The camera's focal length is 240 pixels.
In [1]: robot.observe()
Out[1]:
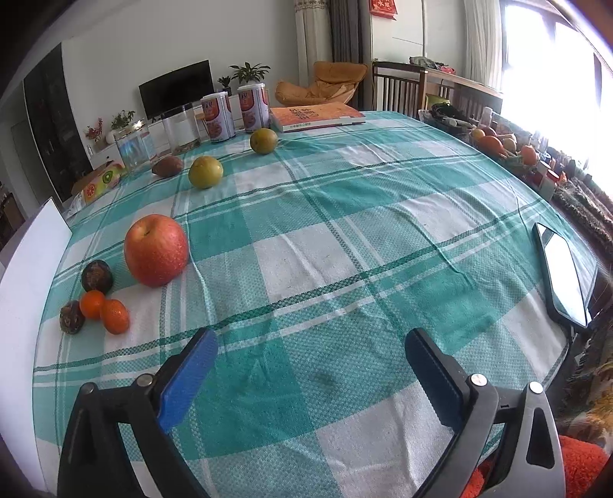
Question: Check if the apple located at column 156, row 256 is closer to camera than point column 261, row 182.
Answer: Yep.

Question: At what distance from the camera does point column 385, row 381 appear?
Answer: 5.2 inches.

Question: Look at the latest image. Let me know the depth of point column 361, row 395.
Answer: 5.0 inches.

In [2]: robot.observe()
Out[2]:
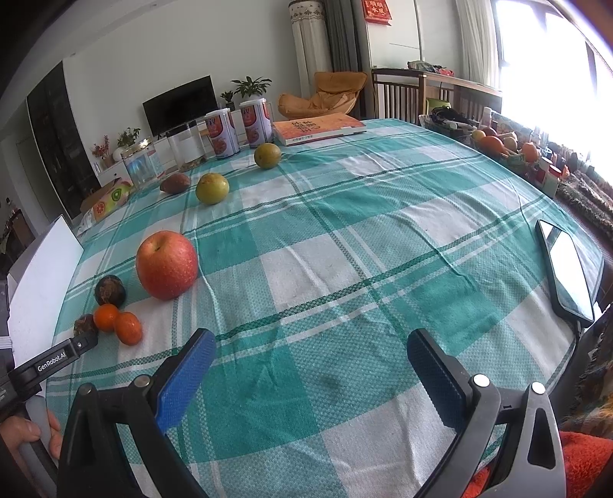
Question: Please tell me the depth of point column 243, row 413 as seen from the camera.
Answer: 5.1 inches.

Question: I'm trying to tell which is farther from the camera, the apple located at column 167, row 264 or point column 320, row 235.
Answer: Point column 320, row 235.

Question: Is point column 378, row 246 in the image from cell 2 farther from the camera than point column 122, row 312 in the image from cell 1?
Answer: Yep.

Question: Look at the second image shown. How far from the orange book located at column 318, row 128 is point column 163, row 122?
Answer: 103.9 inches.

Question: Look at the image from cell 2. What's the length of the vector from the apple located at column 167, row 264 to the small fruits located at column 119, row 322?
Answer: 2.9 inches.

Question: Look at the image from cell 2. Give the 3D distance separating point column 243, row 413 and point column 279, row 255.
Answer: 5.9 inches.

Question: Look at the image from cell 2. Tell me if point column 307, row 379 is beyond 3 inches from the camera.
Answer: Yep.

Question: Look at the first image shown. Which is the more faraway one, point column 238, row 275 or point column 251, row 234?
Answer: Point column 251, row 234.

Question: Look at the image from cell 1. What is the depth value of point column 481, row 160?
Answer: 13.9 inches.

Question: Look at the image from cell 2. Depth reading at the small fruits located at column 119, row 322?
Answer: 6.2 inches.

